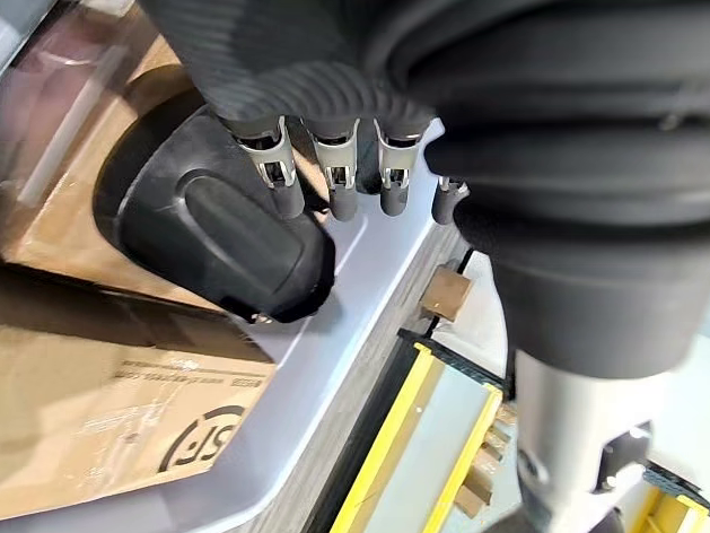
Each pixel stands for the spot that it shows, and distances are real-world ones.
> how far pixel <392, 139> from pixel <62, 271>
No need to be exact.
0.24 metres
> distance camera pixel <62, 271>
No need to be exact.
0.25 metres
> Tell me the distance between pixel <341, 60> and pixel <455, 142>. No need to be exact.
0.03 metres
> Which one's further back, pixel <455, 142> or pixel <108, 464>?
pixel <108, 464>
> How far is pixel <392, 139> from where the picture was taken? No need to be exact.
0.14 metres
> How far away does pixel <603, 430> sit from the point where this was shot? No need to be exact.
0.06 metres
